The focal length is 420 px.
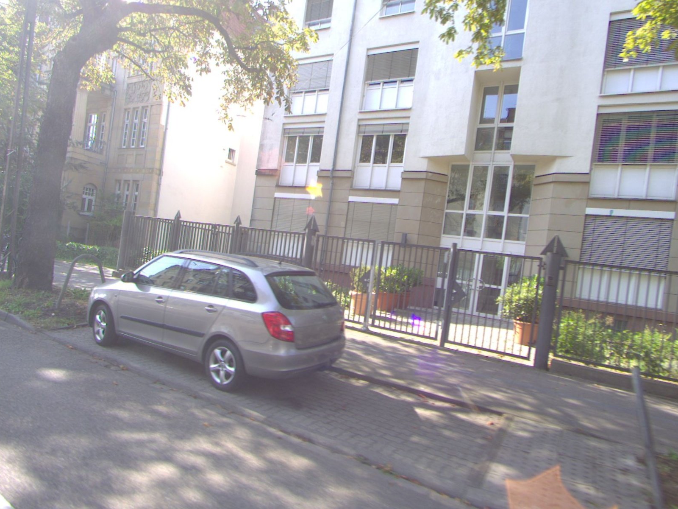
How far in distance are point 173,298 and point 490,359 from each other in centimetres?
571

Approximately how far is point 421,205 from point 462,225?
2213 millimetres

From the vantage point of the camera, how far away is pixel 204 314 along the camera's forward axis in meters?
4.97

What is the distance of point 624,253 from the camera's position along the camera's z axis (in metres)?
11.8

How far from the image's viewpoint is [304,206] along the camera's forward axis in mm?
17717

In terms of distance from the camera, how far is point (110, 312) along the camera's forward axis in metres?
5.99

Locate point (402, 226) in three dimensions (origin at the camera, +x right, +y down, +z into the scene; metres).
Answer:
(2.35, -0.99, 15.31)

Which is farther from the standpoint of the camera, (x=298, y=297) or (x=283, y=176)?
(x=283, y=176)

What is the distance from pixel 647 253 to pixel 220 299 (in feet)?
39.7

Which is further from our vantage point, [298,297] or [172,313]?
[172,313]

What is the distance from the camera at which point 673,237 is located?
37.0 ft

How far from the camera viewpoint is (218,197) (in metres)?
27.0

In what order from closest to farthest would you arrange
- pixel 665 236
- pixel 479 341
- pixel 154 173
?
pixel 479 341 < pixel 665 236 < pixel 154 173

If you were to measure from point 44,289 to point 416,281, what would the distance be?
986cm

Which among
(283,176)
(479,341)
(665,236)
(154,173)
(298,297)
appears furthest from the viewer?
(154,173)

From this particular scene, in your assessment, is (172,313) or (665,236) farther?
(665,236)

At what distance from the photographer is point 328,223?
55.6ft

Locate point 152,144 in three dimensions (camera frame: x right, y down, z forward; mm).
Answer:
(-10138, -5753, 23113)

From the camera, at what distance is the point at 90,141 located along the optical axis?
26.6 metres

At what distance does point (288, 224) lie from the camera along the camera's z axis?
1803cm

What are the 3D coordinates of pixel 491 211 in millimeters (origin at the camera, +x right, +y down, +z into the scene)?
(5277, -1412, 14359)

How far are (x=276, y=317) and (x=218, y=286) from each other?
93 centimetres

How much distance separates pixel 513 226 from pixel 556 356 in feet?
33.4
